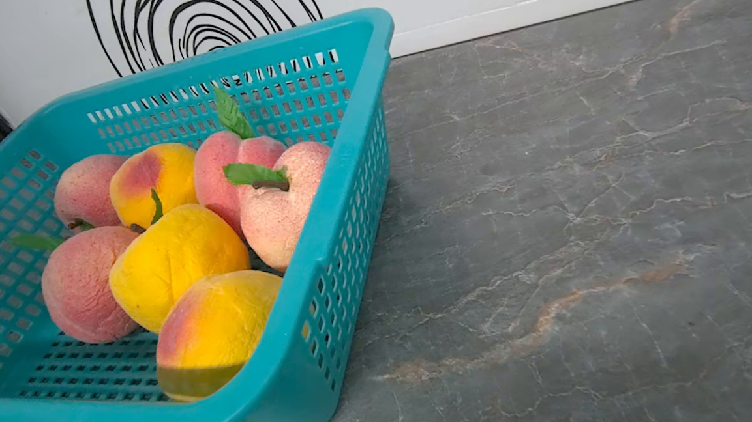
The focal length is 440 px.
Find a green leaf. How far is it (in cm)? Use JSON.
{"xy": [231, 115], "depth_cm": 31.9}
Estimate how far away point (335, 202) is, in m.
0.181
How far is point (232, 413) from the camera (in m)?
0.133
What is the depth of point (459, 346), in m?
0.240
